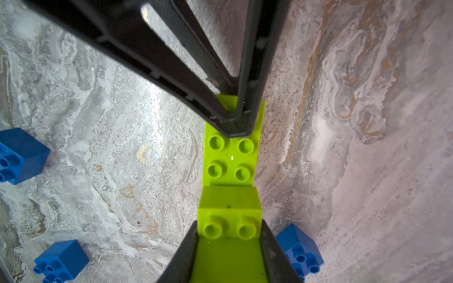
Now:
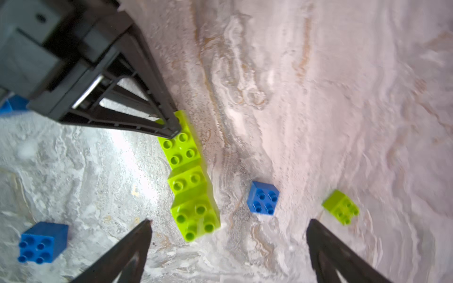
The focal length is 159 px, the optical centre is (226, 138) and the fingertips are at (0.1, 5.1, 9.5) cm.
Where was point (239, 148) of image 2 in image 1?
[300, 176]
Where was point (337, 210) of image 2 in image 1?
out of view
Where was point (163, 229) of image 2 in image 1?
[156, 214]
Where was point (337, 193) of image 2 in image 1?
out of view
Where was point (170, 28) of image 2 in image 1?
out of view
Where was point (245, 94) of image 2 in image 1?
[358, 109]
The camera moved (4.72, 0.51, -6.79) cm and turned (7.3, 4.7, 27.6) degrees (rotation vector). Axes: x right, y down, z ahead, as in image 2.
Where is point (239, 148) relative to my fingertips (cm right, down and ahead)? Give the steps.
In image 1: (300, 176)
Lens distortion: small
With the camera's turn undone = (300, 176) rotated by (-7.3, -4.7, -27.6) degrees = (300, 160)
Shift in x = 300 - 239 = 61 px
Pixels from centre = 300 - 226 = 74 px
Depth = (focal length * move right - pixels from centre * move ahead) / shift = (159 * 4.72 - 74 * (-6.79)) / 61 = (750.48 - (-502.46)) / 61 = 1252.94 / 61 = 20.5 cm
Right of the camera = (x - centre x) * depth / focal length = (239 - 226) * 20.5 / 159 = 1.7 cm
Down from the camera = (y - centre y) * depth / focal length = (148 - 138) * 20.5 / 159 = 1.3 cm
Offset = (right, down, depth) - fingertips = (1.7, 1.3, 20.5) - (0.1, 5.1, 9.5) = (1.6, -3.8, 11.0) cm
Between the fingers? no
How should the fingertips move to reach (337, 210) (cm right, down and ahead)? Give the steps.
In image 1: out of view, so can't triangulate
Estimated depth: about 21.5 cm
Right of the camera: about 15.0 cm
Down from the camera: about 9.1 cm
Offset = (right, down, depth) - fingertips = (15.0, 9.1, 21.5) - (0.1, 5.1, 9.5) = (14.9, 4.0, 12.0) cm
Between the fingers? no
